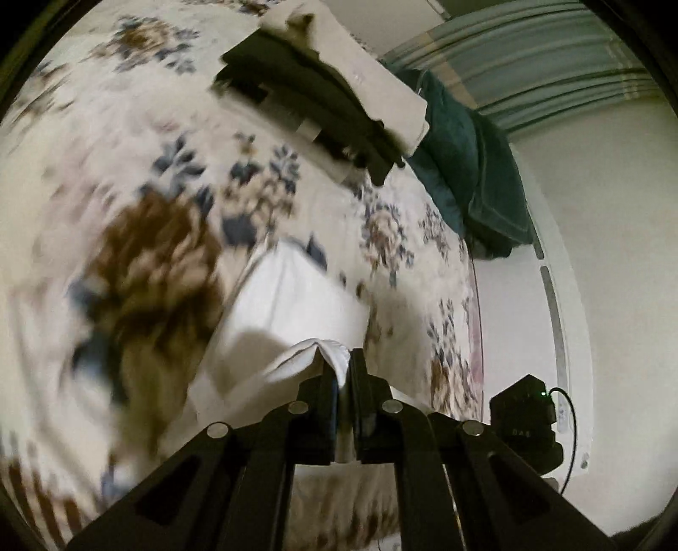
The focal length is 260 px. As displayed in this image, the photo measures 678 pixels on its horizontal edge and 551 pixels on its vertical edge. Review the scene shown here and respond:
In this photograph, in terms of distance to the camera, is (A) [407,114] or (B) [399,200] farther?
(B) [399,200]

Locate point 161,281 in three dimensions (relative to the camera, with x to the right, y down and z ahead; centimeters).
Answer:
(-16.8, -0.6, 20.2)

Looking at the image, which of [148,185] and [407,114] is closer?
[148,185]

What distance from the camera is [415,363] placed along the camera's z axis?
49.9 centimetres

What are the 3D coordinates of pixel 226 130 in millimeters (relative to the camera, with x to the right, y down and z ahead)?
(-158, -219, 287)

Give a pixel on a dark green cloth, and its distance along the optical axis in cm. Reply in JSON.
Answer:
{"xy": [470, 178], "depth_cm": 76.8}

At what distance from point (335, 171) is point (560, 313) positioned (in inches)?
40.03

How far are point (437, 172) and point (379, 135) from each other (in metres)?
0.50

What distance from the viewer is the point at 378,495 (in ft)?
1.07

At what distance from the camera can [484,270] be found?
1.06 metres

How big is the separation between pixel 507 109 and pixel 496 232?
1.02 metres

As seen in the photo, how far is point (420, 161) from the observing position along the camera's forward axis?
695mm

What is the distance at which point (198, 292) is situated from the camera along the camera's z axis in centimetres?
22.9

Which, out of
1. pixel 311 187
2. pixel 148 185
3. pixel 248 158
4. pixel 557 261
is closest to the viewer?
pixel 148 185

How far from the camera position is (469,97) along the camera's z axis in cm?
111.1

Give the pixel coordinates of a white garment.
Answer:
[292,305]

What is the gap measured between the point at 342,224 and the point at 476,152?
730mm

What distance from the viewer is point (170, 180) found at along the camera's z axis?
22.1 centimetres

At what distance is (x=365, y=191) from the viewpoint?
0.51 meters

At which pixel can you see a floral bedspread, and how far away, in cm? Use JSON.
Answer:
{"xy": [139, 140], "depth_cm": 19.0}
